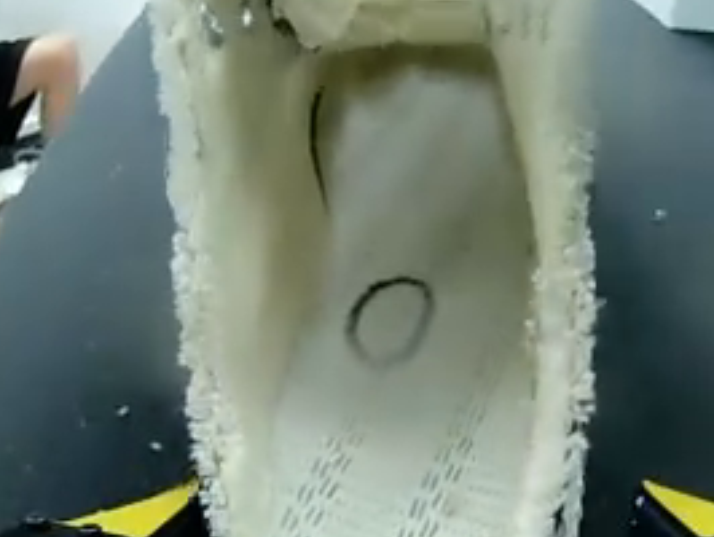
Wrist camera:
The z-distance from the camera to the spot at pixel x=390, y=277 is 16 cm.
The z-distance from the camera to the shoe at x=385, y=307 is 16 cm.
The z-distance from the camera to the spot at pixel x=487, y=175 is 19 cm.
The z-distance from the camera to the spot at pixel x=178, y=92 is 11 cm.
